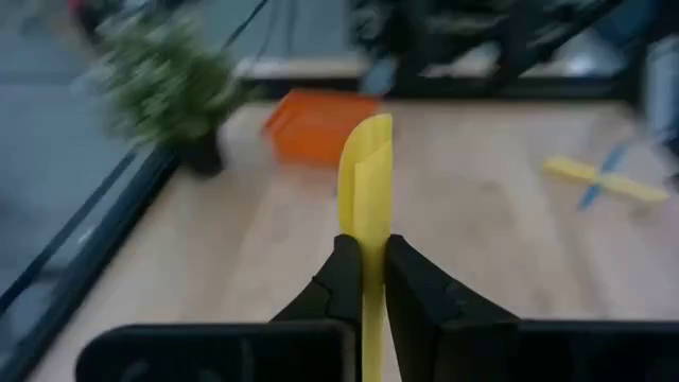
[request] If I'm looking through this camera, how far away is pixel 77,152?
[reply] It's about 210.0 centimeters away.
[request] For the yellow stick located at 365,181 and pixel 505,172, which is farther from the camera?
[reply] Probably pixel 505,172.
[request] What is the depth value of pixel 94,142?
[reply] 216.4 centimeters from the camera.
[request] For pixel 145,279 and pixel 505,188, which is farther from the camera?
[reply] Looks like pixel 505,188.
